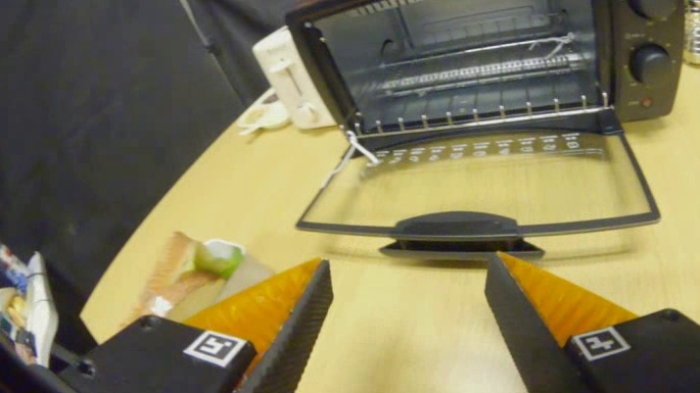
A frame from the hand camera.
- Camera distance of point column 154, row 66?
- 32.1 inches.
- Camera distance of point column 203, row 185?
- 18.9 inches.
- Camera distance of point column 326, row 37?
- 10.4 inches.
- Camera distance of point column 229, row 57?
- 34.5 inches.
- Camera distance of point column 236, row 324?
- 4.0 inches.
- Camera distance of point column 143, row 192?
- 37.0 inches.
